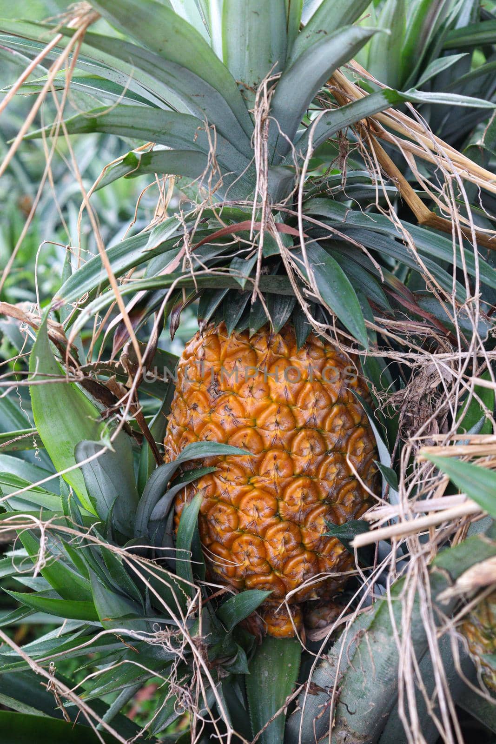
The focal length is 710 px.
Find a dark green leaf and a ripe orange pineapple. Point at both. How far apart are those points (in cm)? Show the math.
Dark green leaf: pixel (62, 414), depth ≈ 39.7 cm
Ripe orange pineapple: pixel (278, 464), depth ≈ 39.7 cm
Gap across the image ≈ 12.5 cm
Depth gap = 39.7 - 39.7 = 0.0 cm
Straight-line distance = sqrt(gap across the image^2 + depth gap^2) = sqrt(12.5^2 + 0.0^2) = 12.5 cm
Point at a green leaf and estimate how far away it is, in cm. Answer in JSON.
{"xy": [180, 282], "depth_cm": 36.9}
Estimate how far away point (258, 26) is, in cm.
34.4
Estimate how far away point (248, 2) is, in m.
0.335
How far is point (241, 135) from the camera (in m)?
0.378
